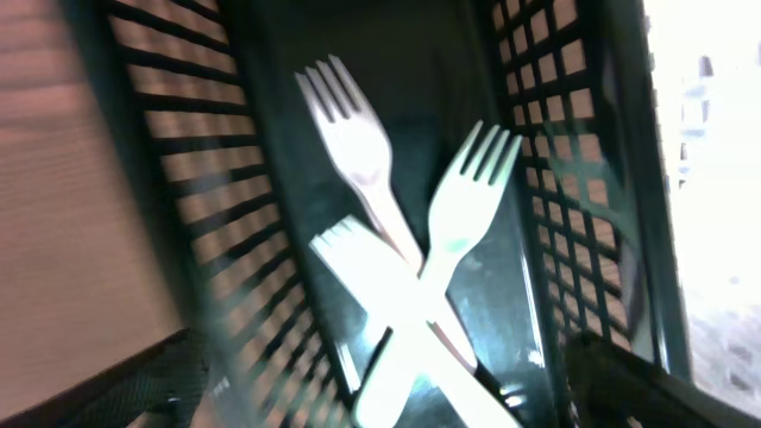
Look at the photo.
the black basket near (532, 64) along-axis distance ahead of gripper - 8 cm
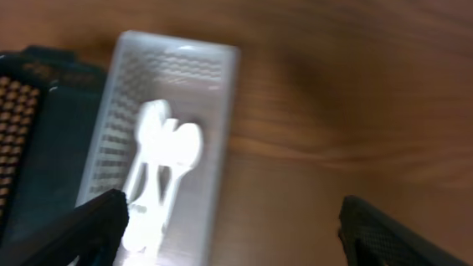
the black basket near (30, 126) along-axis distance ahead of gripper - 23 cm
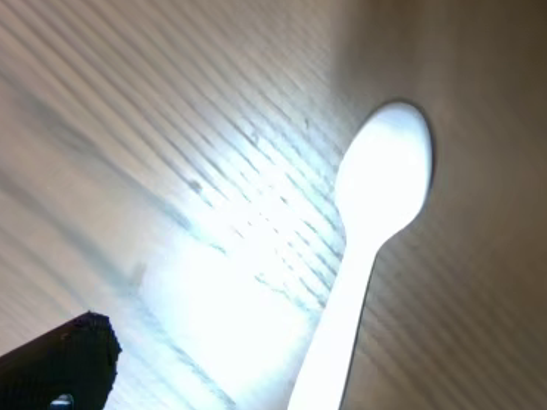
the white spoon near (384, 176) along-axis distance ahead of gripper - 9 cm
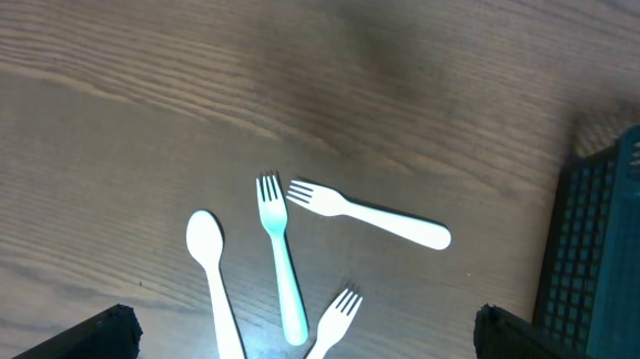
the handle near (295, 326) along-axis distance ahead of gripper - 18 cm
